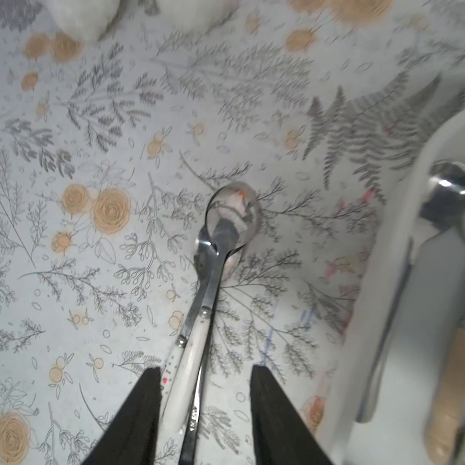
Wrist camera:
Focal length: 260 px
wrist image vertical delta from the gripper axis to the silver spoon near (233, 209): 0.4 inches up.
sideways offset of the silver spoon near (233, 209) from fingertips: 0.8 inches right.
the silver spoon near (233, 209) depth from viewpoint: 8.1 inches.
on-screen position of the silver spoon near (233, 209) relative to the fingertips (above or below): Above.
